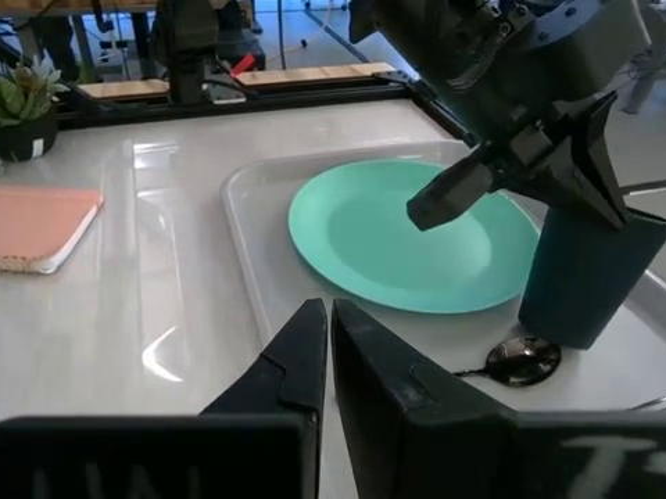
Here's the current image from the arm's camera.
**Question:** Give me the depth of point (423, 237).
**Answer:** Roughly 47 cm from the viewpoint.

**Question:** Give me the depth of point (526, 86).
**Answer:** Roughly 25 cm from the viewpoint.

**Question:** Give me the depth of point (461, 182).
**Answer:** Roughly 25 cm from the viewpoint.

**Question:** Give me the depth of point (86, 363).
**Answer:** Roughly 32 cm from the viewpoint.

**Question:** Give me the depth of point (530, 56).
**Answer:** Roughly 23 cm from the viewpoint.

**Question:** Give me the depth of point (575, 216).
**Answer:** Roughly 31 cm from the viewpoint.

